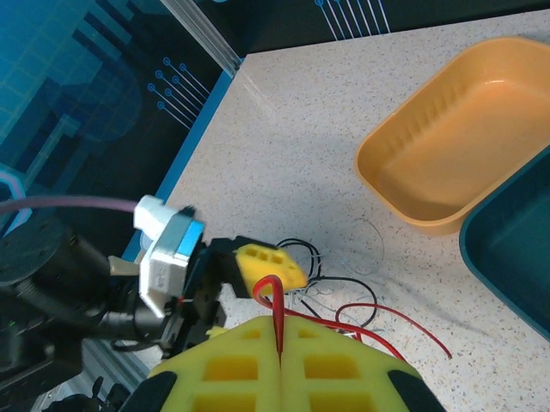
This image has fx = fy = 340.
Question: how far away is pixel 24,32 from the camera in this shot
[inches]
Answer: 22.4 in

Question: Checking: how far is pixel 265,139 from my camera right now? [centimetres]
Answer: 65.5 cm

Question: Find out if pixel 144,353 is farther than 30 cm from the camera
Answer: yes

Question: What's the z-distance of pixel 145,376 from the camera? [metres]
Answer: 0.558 m

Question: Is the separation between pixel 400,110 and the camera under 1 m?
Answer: yes

